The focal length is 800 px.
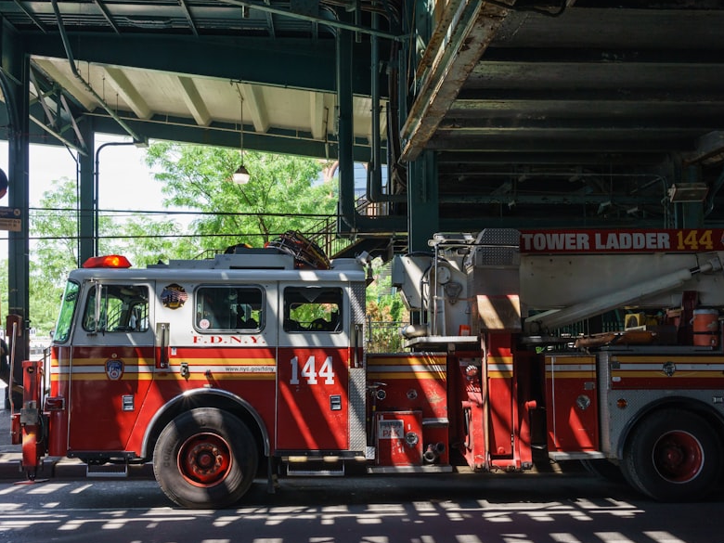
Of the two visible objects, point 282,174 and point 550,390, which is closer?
point 550,390

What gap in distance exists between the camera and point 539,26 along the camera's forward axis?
933 cm

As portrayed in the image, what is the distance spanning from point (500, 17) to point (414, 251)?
6204mm

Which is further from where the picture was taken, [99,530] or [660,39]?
[660,39]

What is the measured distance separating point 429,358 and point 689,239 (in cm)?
393

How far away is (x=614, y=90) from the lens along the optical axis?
36.6 feet

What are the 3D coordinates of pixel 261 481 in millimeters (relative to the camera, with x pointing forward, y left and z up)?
(11269, 1422, -2963)

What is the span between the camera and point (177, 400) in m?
9.03

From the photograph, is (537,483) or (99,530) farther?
(537,483)

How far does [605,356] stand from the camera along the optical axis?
9.57 meters

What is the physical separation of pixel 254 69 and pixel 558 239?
10090 millimetres

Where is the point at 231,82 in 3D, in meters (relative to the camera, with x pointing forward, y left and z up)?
(18.54, 3.03, 4.40)

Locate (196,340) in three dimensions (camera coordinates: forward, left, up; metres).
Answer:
(9.19, 1.91, -0.79)

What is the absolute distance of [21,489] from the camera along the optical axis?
10447 millimetres

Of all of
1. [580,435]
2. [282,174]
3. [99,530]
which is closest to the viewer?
[99,530]

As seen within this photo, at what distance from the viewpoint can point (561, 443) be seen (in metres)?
9.51

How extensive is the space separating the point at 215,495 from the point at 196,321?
197 cm

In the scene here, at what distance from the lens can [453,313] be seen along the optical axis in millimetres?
9836

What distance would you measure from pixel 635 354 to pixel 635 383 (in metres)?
0.36

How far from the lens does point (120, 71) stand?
19.9 metres

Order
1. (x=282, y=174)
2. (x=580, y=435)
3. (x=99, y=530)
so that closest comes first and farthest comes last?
(x=99, y=530) < (x=580, y=435) < (x=282, y=174)

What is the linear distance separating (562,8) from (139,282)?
5.54 meters

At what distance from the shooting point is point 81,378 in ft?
29.8
